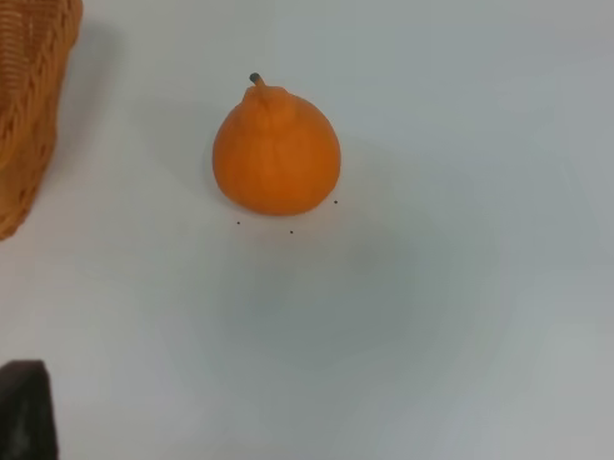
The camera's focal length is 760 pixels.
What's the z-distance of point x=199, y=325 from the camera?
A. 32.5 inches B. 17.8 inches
B. 17.8 inches
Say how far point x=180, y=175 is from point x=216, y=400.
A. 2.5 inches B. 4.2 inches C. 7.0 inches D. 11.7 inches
C. 7.0 inches
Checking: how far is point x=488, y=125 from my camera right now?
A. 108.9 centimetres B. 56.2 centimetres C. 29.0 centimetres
B. 56.2 centimetres
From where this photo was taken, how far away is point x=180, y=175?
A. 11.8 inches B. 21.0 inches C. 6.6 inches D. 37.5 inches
B. 21.0 inches
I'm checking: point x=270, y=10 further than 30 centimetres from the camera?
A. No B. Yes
B. Yes
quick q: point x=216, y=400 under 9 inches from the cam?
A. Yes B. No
B. No
